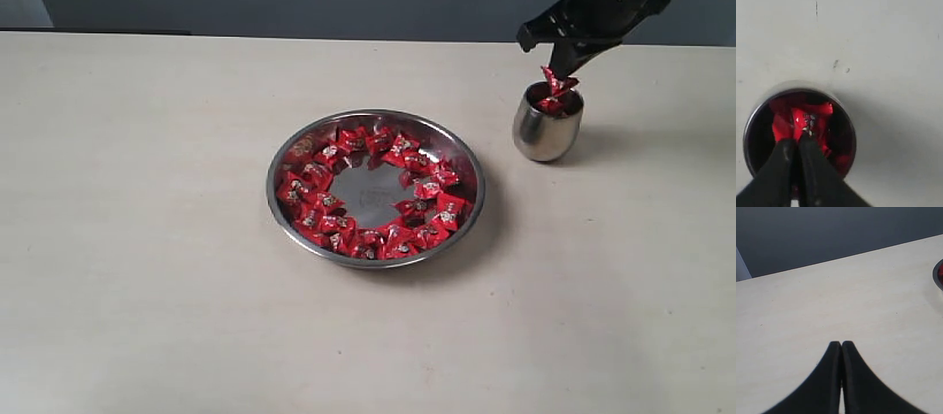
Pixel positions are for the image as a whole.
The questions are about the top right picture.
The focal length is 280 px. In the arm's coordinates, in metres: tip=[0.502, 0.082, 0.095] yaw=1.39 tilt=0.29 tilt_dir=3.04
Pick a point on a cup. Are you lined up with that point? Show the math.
Cup: at (748, 129)
Spot straight below the gripper: (799, 113)
Error right in the picture ≈ -0.029 m
Error up in the picture ≈ 0.003 m
Picture right, in the arm's axes = (cos(yaw), sin(yaw)) = (cos(1.39), sin(1.39)) = (0.180, 0.984)
Picture up, in the arm's axes = (-sin(yaw), cos(yaw)) = (-0.984, 0.180)
Move = error right × picture right + error up × picture up = -0.029 × (0.180, 0.984) + 0.003 × (-0.984, 0.180) = (-0.008, -0.028) m
Goal = tip + move = (0.502, 0.082) + (-0.008, -0.028) = (0.494, 0.054) m
Length of the move = √((-0.008)² + (-0.028)²) = 0.029 m
Lined up (within 0.02 m)? 0.029 ≥ 0.02, so no
